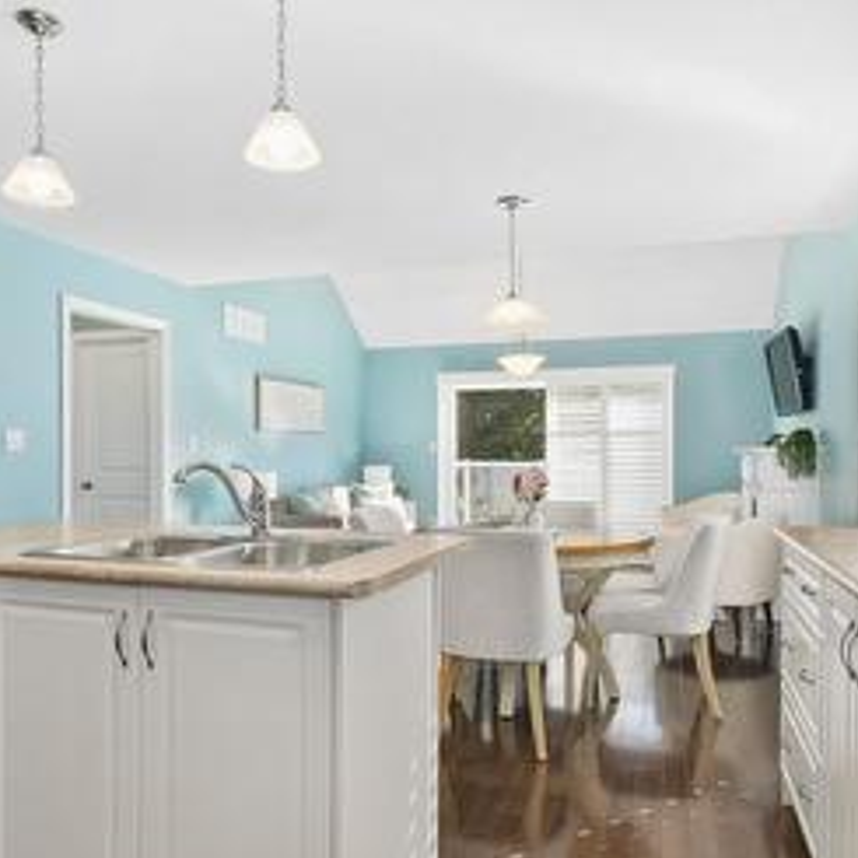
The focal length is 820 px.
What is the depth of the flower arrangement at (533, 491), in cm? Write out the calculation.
Endpoints: (529, 466), (537, 523)
Actual size ≈ 29.4 cm
Apparent size = √((537 − 529)² + (523 − 466)²) = 58 px
Depth = focal length × actual size ÷ apparent size = 820 × 29.4 ÷ 58 = 415.7 cm
